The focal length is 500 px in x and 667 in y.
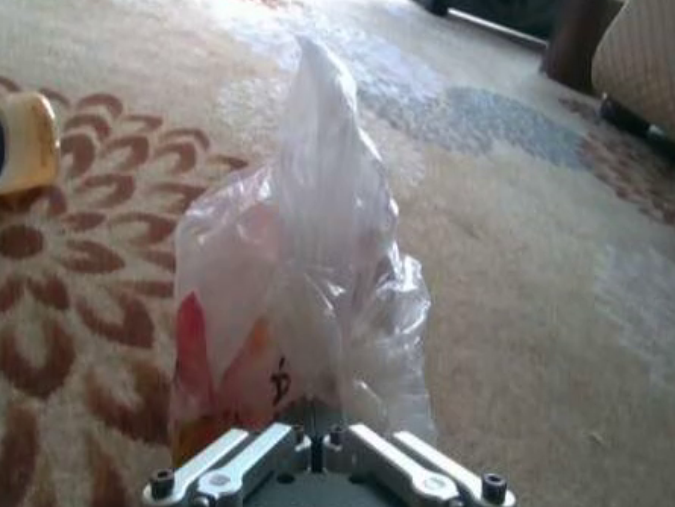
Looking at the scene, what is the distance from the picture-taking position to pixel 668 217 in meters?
0.935

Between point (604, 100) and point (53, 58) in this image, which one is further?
point (604, 100)

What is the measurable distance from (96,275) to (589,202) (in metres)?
0.789

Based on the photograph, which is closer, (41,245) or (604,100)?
(41,245)

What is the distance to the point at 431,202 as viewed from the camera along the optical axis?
672 millimetres

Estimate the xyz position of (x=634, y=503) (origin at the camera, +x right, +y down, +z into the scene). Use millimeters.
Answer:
(217, 138, 384)

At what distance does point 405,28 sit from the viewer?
5.309 ft

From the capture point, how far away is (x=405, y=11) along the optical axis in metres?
1.880

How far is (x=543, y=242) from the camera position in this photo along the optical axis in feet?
2.266

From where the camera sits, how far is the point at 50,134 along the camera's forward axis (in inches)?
15.93

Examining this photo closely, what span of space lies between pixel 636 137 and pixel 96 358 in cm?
142.9

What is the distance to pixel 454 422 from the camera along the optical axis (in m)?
0.383

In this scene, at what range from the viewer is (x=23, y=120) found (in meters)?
0.386

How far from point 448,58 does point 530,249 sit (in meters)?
0.889

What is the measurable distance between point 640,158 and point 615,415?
90.6cm

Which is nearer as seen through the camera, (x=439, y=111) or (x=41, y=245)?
(x=41, y=245)

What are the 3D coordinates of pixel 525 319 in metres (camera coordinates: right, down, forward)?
(0.192, 0.051, 0.529)
